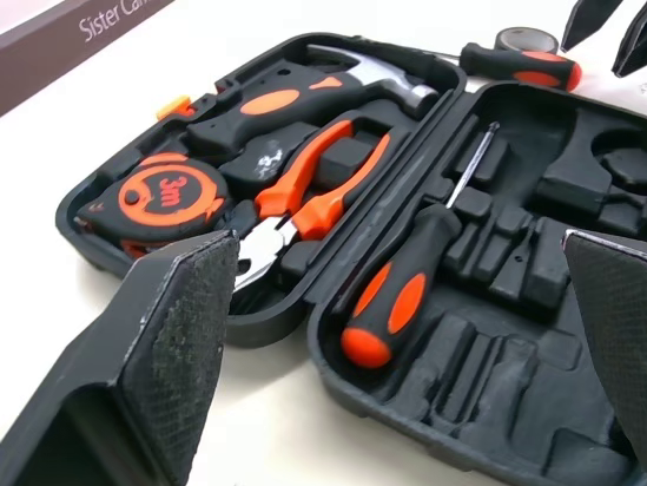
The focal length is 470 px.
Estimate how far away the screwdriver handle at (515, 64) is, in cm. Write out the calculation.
True span: about 8.9 cm
Opposite edges: (460, 56), (581, 75)
Span in the image = sqrt((581 - 460)^2 + (75 - 56)^2) = 122 px
Depth = focal length * true span / span in the image = 470 * 8.9 / 122 = 34.3 cm
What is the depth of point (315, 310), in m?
0.188
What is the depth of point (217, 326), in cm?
8.7
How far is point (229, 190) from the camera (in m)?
0.256
